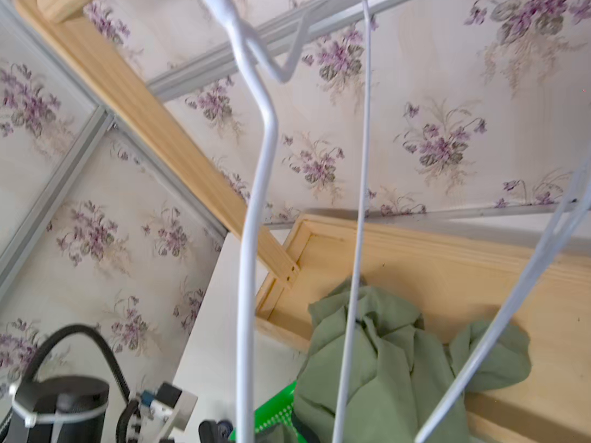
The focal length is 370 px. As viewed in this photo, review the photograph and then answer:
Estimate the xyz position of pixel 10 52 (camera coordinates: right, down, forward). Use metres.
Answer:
(-0.466, -0.256, 0.558)

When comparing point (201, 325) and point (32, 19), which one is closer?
point (32, 19)

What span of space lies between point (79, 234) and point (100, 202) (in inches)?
2.89

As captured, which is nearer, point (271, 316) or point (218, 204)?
point (218, 204)

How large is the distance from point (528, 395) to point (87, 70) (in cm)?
62.6

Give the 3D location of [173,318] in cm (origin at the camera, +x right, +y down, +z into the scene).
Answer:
(-28.9, 21.3, 81.1)

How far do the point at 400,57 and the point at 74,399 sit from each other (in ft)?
1.74

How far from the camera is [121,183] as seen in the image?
72.2cm

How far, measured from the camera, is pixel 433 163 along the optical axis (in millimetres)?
644

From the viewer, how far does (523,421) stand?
466 millimetres

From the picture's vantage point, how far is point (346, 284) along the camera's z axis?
0.66 m

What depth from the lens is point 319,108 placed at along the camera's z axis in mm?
619

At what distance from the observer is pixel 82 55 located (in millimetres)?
375

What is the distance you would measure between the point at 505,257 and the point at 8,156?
772mm

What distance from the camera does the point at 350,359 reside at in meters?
0.46

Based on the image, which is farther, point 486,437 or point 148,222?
point 148,222

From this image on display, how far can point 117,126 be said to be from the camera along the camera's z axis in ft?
2.30
